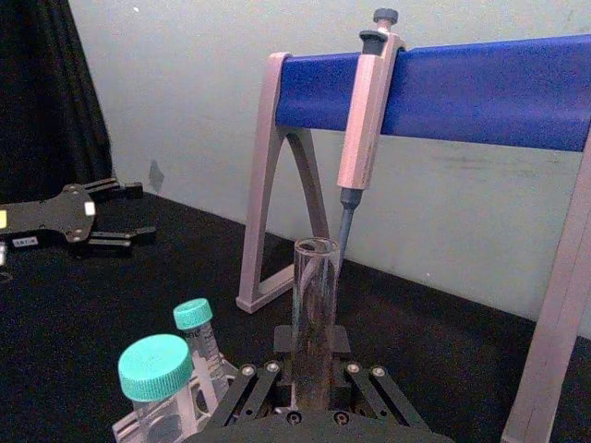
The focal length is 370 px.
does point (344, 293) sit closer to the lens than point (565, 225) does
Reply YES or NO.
NO
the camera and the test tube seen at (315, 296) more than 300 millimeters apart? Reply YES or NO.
NO
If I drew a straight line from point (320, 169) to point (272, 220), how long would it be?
~142 millimeters
